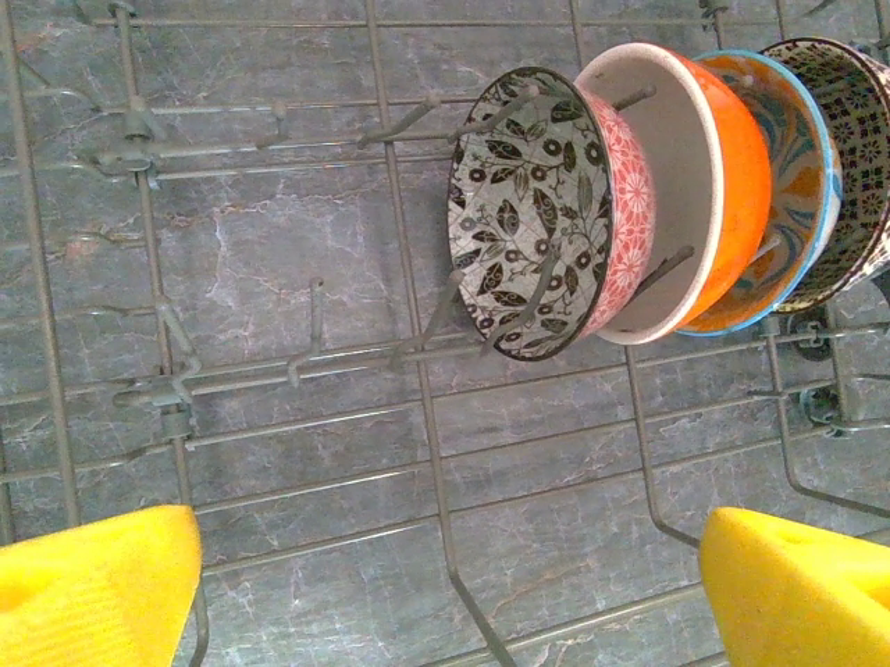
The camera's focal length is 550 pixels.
To push the white-lined orange bowl at pixel (x=739, y=174) aside, should the gripper travel along the left or right part of the frame?

right

The blue-rimmed bowl at pixel (x=796, y=167) should sit in the middle of the final image. Trimming is not allowed, only adding canvas: which side, left or right?

right

